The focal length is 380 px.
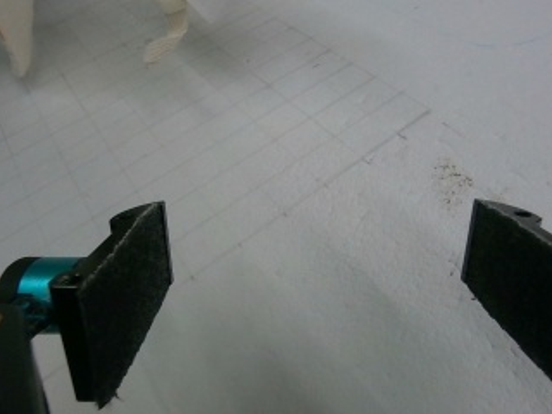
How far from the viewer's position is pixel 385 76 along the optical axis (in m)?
0.211

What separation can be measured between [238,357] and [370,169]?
100 mm

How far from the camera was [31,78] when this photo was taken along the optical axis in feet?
0.858

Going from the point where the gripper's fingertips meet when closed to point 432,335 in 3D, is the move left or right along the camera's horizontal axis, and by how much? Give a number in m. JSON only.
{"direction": "right", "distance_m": 0.045}

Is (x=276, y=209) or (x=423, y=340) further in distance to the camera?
(x=276, y=209)

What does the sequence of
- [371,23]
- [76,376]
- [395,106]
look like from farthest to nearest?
[371,23]
[395,106]
[76,376]

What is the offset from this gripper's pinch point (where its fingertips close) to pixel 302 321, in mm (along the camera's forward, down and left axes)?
(26, 36, -1)

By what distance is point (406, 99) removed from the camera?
0.198 m

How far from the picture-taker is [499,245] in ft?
0.279

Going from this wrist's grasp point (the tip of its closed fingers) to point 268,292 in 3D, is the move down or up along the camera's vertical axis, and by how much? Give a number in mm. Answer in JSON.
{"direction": "down", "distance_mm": 27}

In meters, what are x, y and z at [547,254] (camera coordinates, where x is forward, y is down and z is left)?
(0.072, 0.009, -0.053)

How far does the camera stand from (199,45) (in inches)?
10.05

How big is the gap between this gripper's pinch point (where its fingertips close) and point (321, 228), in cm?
4.9

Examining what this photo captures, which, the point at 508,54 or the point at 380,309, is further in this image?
the point at 508,54

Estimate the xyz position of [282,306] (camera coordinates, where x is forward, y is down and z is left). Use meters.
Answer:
(0.142, 0.038, -0.002)

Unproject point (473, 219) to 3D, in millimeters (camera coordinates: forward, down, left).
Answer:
(94, 3, -50)

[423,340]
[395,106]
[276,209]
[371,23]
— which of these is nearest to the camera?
[423,340]

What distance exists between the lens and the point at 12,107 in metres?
0.243

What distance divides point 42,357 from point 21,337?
0.109 metres

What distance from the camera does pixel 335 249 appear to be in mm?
153

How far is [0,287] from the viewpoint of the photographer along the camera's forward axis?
7.2cm

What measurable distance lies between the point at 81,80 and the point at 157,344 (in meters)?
0.196

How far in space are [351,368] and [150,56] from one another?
23.1 centimetres

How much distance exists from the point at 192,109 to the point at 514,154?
16.7 cm

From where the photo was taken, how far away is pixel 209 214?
172 mm

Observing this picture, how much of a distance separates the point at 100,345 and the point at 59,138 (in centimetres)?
18.9

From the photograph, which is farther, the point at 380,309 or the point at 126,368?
the point at 380,309
